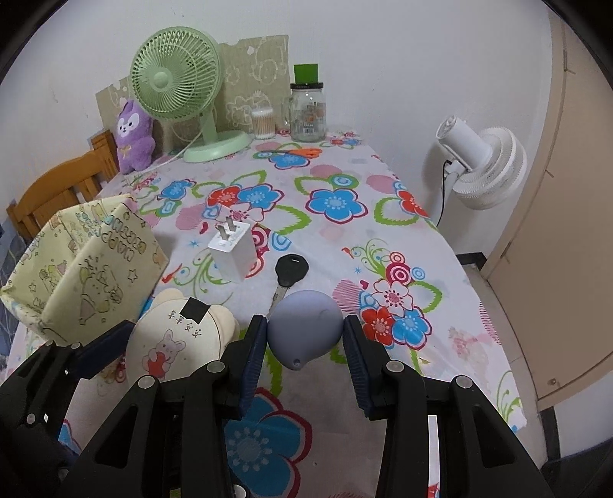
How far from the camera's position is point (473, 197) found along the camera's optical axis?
1.650ft

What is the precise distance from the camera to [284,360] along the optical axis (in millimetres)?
109

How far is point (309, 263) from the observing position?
0.238m

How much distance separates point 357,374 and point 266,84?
66.1 cm

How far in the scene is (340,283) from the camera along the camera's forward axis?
8.58 inches

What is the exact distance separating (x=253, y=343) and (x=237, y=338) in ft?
0.107

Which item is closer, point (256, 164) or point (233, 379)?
point (233, 379)

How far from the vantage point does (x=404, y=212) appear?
0.967 feet

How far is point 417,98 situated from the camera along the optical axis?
1.694 ft

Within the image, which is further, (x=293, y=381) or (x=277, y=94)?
(x=277, y=94)

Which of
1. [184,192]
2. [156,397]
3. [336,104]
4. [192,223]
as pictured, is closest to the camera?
[156,397]

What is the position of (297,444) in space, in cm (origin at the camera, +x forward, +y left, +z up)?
(12.6, 0.4, -12.4)

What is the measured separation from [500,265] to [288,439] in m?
1.343

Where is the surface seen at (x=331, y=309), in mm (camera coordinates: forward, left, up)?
(122, -14, -25)

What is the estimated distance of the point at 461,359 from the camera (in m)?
0.155

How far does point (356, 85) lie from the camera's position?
500 mm

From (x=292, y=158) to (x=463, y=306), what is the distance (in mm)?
382

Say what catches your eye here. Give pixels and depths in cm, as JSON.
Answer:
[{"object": "black-headed key", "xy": [289, 274], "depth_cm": 22.6}, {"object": "white charger plug", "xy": [231, 248], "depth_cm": 19.4}, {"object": "white floor fan", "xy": [479, 168], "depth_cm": 48.3}]
